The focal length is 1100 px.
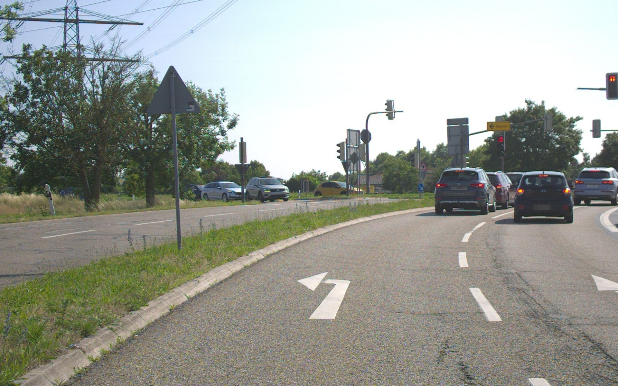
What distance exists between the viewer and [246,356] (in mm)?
8856

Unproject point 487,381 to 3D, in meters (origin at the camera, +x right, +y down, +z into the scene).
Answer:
(1.29, 1.36, 7.87)

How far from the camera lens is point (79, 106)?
1634 inches

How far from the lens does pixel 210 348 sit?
30.4 feet

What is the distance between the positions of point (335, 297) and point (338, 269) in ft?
12.2

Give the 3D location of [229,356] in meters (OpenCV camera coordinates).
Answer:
(-0.62, 1.33, 8.83)

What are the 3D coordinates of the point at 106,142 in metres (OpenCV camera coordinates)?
(-7.63, -1.75, 42.04)

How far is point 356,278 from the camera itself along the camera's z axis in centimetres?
1484

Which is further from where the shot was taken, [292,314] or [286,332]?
[292,314]

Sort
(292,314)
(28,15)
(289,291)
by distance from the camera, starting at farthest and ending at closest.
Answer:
(28,15) → (289,291) → (292,314)

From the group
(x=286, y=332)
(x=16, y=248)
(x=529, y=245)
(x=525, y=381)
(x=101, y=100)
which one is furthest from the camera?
(x=101, y=100)

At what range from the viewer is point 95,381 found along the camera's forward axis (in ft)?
25.3

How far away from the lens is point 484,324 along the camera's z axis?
35.2ft

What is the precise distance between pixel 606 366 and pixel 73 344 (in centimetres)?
408

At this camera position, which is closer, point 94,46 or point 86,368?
point 86,368

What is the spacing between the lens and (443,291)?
44.3 ft

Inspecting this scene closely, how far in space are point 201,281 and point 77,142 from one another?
30313 millimetres

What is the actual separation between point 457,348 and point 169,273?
484 cm

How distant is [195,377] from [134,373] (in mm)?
512

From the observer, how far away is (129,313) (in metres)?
10.3

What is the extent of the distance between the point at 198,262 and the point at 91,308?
5001mm

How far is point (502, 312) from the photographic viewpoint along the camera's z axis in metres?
11.5

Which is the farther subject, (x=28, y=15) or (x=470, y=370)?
(x=28, y=15)
